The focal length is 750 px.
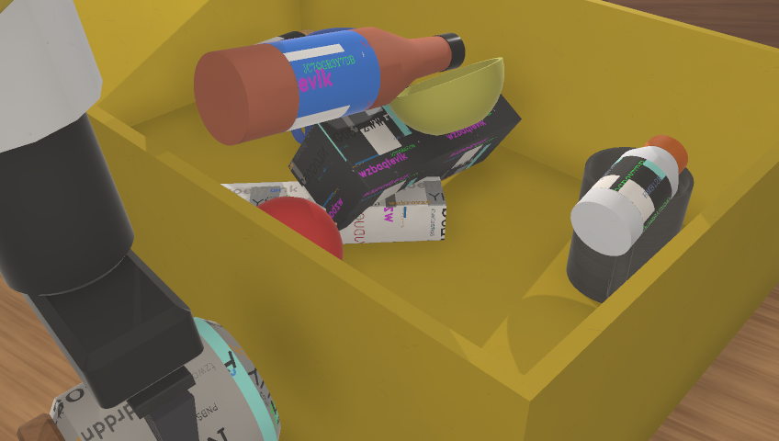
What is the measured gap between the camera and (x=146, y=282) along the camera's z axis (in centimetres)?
27.5

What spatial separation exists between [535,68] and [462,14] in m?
0.093

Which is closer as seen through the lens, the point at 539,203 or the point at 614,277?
the point at 614,277

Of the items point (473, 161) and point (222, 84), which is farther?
point (473, 161)

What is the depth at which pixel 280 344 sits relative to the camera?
405mm

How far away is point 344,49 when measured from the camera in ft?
1.693

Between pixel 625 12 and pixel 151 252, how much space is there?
412mm

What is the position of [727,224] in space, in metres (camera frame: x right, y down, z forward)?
(0.175, 0.002, 0.388)

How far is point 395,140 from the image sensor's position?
60.1 cm

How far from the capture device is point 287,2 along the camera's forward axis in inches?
34.60

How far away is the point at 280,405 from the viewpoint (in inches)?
17.32

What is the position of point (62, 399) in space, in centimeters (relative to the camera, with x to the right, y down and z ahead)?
(-14.5, 7.9, 33.2)

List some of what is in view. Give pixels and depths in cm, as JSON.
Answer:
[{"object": "bottle", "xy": [311, 79], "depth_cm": 49.0}, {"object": "box", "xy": [387, 156], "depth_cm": 58.7}]

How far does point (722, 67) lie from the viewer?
1.876ft

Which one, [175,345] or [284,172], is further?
[284,172]

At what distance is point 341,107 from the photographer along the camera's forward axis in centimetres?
52.1

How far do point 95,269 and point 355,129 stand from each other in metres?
0.336

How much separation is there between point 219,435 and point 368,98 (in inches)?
11.04
